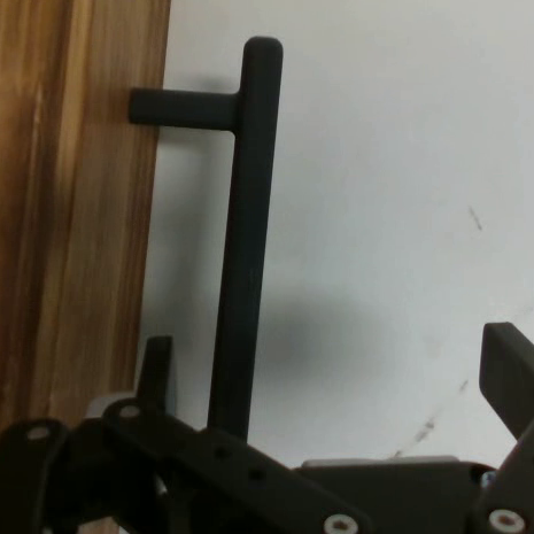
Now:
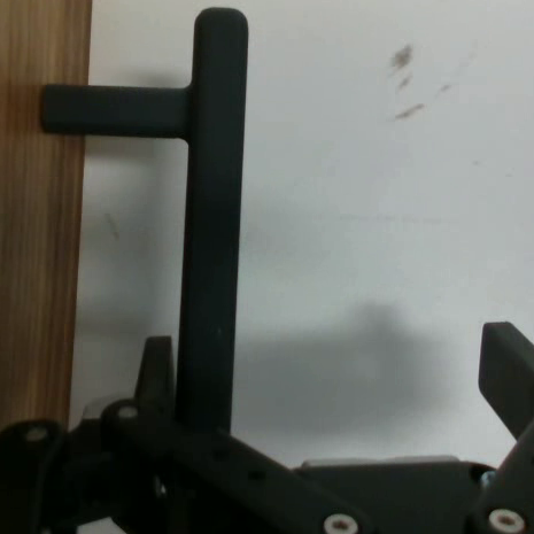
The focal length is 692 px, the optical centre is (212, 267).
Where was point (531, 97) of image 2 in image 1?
out of view
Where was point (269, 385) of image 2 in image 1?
out of view
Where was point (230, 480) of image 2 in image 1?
on the gripper
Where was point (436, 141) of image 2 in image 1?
out of view
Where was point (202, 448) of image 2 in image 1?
on the gripper
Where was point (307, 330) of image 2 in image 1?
out of view
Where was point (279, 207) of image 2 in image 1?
out of view
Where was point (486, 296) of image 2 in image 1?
out of view
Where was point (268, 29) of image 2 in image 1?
out of view
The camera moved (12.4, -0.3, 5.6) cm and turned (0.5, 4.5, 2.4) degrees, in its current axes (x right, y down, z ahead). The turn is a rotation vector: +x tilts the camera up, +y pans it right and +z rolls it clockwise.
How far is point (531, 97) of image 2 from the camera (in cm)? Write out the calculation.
Match in image 1: out of view, so can't triangulate
Depth ≈ 24.5 cm
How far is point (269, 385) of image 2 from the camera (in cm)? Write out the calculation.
Match in image 1: out of view, so can't triangulate
Depth ≈ 24.4 cm
